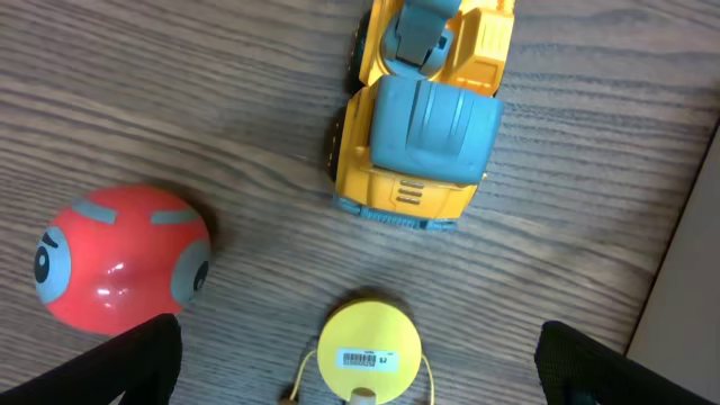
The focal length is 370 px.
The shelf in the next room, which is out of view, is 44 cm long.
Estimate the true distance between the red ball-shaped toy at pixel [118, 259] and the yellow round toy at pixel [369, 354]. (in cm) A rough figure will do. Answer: 11
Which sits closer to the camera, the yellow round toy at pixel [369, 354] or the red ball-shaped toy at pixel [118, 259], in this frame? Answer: red ball-shaped toy
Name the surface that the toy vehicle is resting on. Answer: A wood-grain surface
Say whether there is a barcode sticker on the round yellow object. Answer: Yes, the round yellow object has a barcode sticker on it.
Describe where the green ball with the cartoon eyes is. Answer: The ball with eyes is red, not green; it's at the left.
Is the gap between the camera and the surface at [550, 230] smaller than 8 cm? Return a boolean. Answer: false
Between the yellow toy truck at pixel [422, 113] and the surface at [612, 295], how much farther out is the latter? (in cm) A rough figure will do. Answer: 8
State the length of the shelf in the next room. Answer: The shelf in the next room is 44 cm long.
